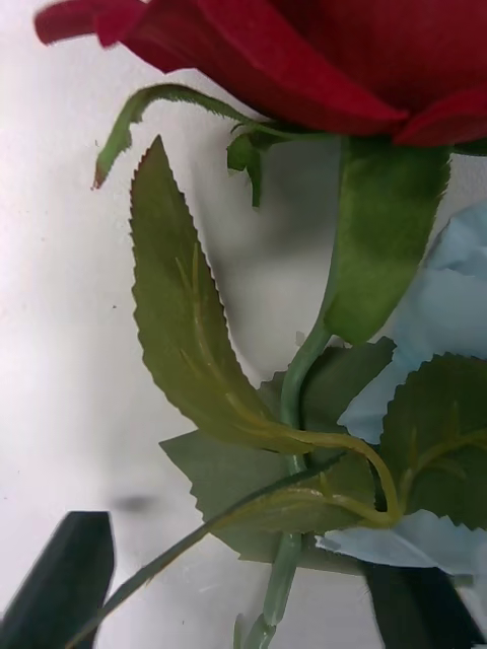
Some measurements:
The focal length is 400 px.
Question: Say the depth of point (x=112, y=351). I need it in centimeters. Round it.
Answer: ~11 cm

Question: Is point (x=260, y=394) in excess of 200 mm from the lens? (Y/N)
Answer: N

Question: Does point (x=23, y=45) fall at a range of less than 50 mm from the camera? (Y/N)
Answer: N

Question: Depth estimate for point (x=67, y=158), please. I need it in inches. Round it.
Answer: ~4 in

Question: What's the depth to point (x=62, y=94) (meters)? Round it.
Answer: ~0.10 m

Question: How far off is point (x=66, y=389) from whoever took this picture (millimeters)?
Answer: ~108 mm

